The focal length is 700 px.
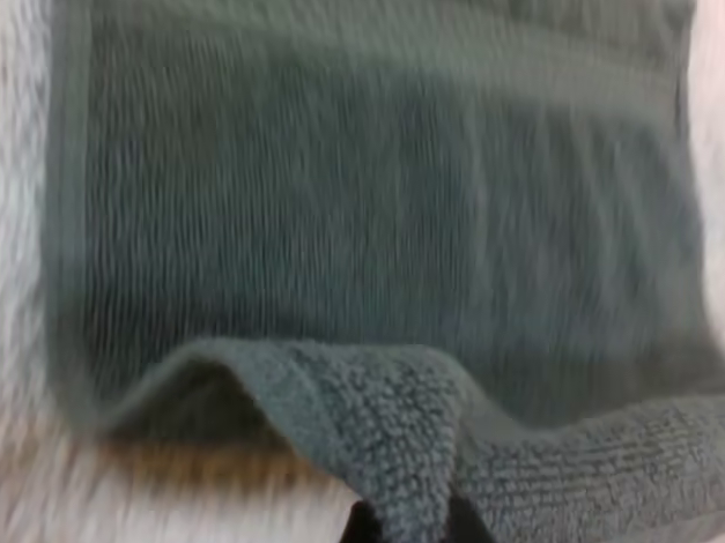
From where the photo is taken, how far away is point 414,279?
0.403 feet

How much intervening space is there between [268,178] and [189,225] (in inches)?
0.57

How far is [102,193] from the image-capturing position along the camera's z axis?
0.095m

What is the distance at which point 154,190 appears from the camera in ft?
0.323

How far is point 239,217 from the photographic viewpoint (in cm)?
10.5

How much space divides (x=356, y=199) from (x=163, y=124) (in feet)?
0.107

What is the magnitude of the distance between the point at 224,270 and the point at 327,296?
0.018 metres

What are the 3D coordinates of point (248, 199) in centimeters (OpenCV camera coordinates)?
(-1.7, -1.1, 10.6)

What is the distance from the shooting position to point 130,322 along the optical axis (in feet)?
0.314

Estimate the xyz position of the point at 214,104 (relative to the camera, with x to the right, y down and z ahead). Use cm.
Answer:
(-2.2, -2.4, 10.4)

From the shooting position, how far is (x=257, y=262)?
107mm

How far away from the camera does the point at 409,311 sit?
0.401ft

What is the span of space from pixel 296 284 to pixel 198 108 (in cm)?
3.0

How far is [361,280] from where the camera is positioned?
11.7cm

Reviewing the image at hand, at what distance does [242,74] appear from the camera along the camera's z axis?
107 millimetres

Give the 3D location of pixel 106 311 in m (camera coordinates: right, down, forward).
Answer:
(-0.034, 0.005, 0.094)
